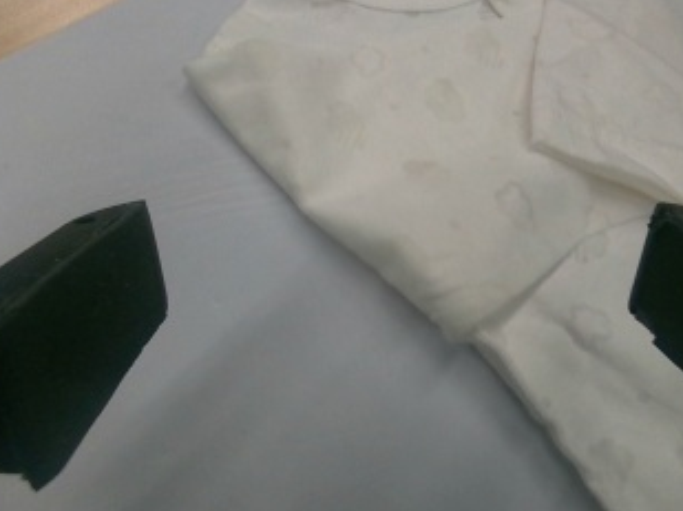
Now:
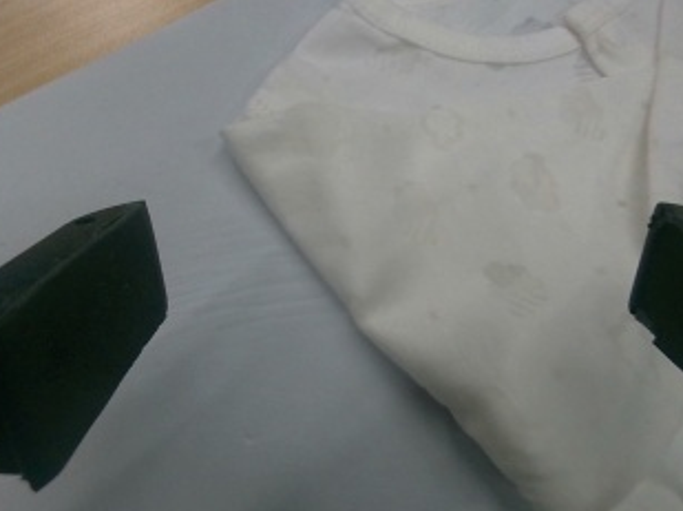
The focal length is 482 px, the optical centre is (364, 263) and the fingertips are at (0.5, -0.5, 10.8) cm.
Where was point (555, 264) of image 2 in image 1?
[461, 158]
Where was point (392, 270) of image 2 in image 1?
[327, 166]
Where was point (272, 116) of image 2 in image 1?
[225, 51]
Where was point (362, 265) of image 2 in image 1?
[302, 161]
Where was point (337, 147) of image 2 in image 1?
[277, 72]
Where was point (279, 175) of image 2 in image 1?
[232, 99]
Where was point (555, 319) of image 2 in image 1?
[455, 190]
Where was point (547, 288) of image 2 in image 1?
[451, 173]
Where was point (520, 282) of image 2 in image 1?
[431, 172]
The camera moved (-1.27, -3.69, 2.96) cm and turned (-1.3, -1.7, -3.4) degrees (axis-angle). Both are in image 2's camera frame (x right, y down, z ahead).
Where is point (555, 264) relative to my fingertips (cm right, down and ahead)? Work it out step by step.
In image 1: (461, 158)
Lens distortion: small
Corrected for the turn = (461, 158) rotated by (1.3, 1.7, 3.4) degrees = (483, 152)
Disparity in y = 152 − 264 = -112 px
Pixels from centre = 152 − 263 = -111 px
Depth = (focal length × move down − pixels from centre × move ahead) ÷ disparity = (482 × (-3.69) − (-111) × 2.96) ÷ (-112) = (-1778.58 − (-328.56)) ÷ (-112) = -1450.02 ÷ (-112) = 12.9 cm
Right of the camera = (x − centre x) × depth ÷ focal length = (555 − 364) × 12.9 ÷ 482 = 5.1 cm
Down from the camera = (y − centre y) × depth ÷ focal length = (264 − 263) × 12.9 ÷ 482 = 0.0 cm
Offset = (right, down, depth) − fingertips = (5.1, 0.0, 12.9) − (0.5, -0.5, 10.8) = (4.6, 0.5, 2.1) cm
Would the fingertips close on that exact spot? no
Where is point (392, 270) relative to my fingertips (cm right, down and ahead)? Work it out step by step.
In image 1: (327, 166)
Lens distortion: small
Corrected for the turn = (327, 166) rotated by (1.3, 1.7, 3.4) degrees = (347, 153)
Disparity in y = 153 − 270 = -117 px
Pixels from centre = 153 − 263 = -110 px
Depth = (focal length × move down − pixels from centre × move ahead) ÷ disparity = (482 × (-3.69) − (-110) × 2.96) ÷ (-117) = (-1778.58 − (-325.6)) ÷ (-117) = -1452.98 ÷ (-117) = 12.4 cm
Right of the camera = (x − centre x) × depth ÷ focal length = (392 − 364) × 12.4 ÷ 482 = 0.7 cm
Down from the camera = (y − centre y) × depth ÷ focal length = (270 − 263) × 12.4 ÷ 482 = 0.2 cm
Offset = (right, down, depth) − fingertips = (0.7, 0.2, 12.4) − (0.5, -0.5, 10.8) = (0.2, 0.7, 1.6) cm
Would the fingertips close on that exact spot? maybe
